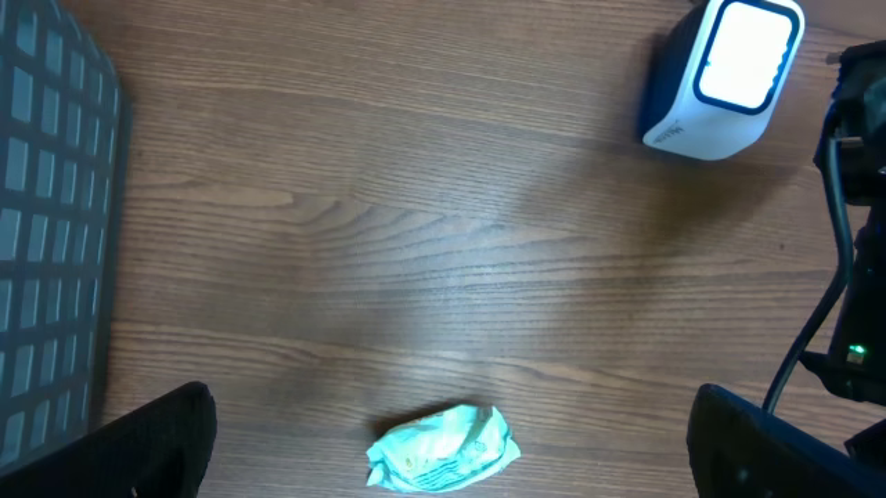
Vertically, in the gripper's view, how far is the teal packet from the jaws' center line?
Offset is 22.1 cm down.
Would a 40 cm advance of the TCP along its approach vector fall short of the teal packet? Answer yes or no.
no
Sideways distance, fingertips to the teal packet?
My estimate is 0.3 cm to the left.
